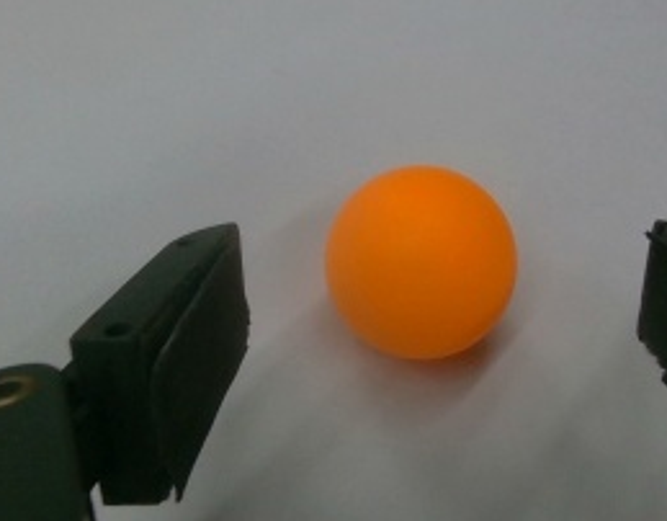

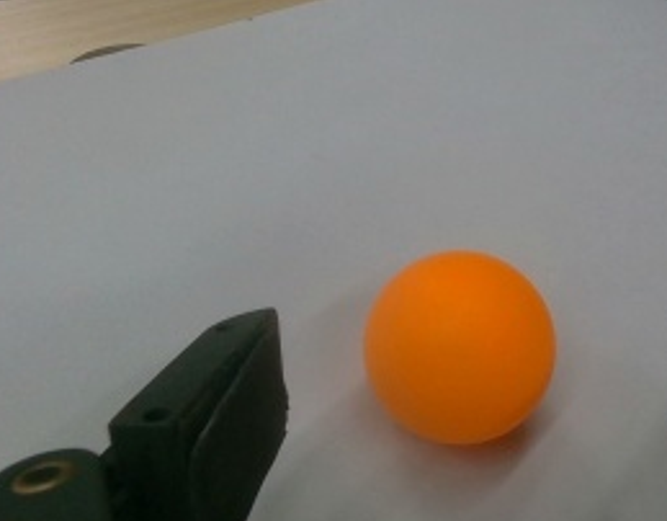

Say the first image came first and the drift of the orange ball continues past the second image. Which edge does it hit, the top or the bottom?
the bottom

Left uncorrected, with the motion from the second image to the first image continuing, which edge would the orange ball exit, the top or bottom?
top

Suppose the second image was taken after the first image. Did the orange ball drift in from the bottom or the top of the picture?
the top

